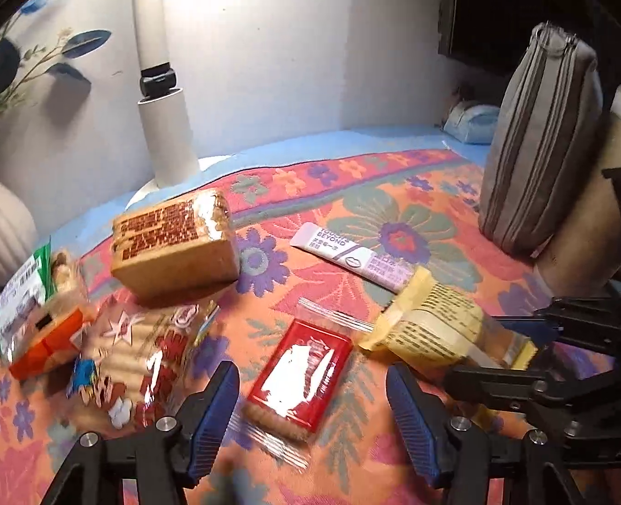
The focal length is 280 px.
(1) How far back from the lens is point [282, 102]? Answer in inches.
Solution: 13.8 in
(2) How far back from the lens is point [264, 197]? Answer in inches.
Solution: 9.0 in
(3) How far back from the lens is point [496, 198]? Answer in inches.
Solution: 7.8 in
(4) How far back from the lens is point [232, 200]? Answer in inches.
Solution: 8.6 in
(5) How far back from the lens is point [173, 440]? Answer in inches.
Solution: 2.4 in
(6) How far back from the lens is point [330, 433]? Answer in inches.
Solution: 4.6 in
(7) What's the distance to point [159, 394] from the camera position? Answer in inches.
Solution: 4.0 in
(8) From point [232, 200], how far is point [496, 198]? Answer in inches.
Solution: 8.6 in
